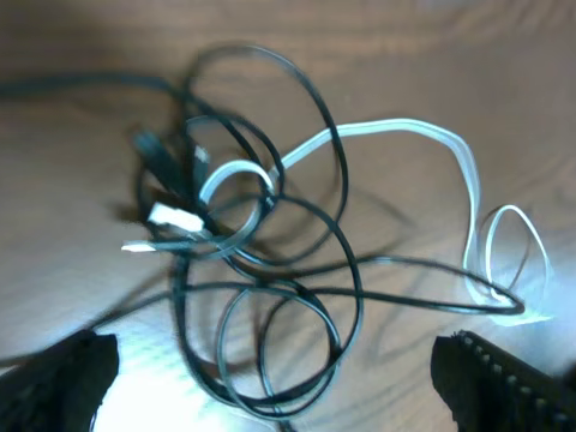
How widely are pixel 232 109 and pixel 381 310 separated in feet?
0.643

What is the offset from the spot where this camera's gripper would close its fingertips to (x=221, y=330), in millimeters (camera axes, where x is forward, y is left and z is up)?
(157, 40, -41)

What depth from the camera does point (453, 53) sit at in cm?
38.5

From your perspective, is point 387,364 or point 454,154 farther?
point 454,154

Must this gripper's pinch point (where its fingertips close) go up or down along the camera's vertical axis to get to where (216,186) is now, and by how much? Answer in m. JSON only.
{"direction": "up", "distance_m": 0.053}

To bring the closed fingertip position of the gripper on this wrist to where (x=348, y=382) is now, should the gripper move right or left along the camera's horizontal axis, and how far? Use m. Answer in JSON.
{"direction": "right", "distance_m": 0.050}

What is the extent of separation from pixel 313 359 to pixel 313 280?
0.190ft

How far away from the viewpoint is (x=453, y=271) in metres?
0.364

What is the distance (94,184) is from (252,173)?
10.1 cm

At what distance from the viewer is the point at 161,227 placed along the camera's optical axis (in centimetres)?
23.9

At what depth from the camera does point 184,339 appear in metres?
0.242

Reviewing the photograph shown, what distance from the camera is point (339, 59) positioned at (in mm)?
315

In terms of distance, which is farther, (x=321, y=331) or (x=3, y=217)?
(x=321, y=331)

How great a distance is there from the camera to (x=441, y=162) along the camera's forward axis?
0.366m

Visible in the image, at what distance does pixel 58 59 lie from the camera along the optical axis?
0.217 metres

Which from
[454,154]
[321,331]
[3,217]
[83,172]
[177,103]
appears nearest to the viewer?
[3,217]

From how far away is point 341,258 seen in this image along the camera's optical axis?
0.998 feet

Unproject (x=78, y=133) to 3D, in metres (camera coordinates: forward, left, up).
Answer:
(0.220, 0.120, 0.047)

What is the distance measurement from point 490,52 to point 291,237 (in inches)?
12.26

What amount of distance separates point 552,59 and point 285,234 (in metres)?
0.423

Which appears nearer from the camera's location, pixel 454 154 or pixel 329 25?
pixel 329 25

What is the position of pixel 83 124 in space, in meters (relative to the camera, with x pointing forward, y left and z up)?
(0.221, 0.118, 0.053)

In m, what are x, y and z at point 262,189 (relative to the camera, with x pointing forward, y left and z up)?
(0.267, 0.018, 0.018)

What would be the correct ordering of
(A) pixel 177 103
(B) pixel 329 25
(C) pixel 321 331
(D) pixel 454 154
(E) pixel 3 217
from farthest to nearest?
(D) pixel 454 154
(B) pixel 329 25
(C) pixel 321 331
(A) pixel 177 103
(E) pixel 3 217

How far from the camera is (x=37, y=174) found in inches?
8.22

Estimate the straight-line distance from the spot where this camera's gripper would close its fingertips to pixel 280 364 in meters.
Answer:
0.192

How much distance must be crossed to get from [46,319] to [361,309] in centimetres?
21.7
